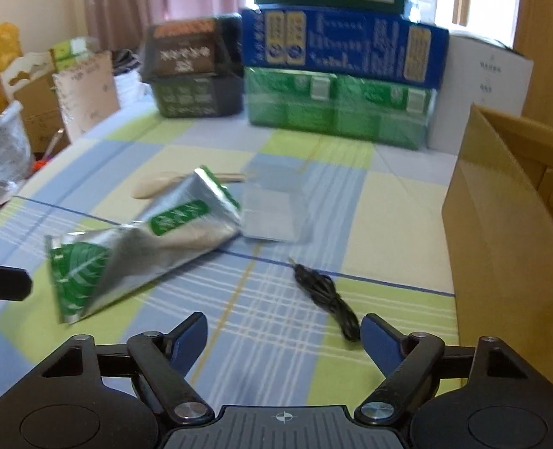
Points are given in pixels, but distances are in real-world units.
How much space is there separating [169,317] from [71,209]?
0.22 metres

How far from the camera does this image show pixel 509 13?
1.250 ft

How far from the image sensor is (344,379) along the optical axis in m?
0.18

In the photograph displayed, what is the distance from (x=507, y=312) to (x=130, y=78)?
1.54 meters

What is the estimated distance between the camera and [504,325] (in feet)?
0.44

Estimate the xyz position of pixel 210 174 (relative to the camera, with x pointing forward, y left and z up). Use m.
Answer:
(0.310, 0.066, 0.050)

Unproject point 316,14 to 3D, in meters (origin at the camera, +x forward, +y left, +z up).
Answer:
(0.339, -0.049, 0.268)

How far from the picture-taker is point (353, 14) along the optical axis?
32.5 centimetres

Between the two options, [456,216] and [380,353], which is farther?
[456,216]

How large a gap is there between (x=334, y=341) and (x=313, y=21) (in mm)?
369

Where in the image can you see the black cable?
(327,296)

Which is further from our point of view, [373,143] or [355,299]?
[373,143]

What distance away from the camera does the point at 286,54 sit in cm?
38.8

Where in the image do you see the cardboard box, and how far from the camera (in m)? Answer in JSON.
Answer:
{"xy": [531, 220], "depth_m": 0.122}

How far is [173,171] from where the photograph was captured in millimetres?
351

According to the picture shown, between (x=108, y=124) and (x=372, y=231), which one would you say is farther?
(x=108, y=124)

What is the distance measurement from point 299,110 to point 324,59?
0.270 feet

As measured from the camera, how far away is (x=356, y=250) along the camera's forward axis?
0.897 feet

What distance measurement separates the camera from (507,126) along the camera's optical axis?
0.22 m
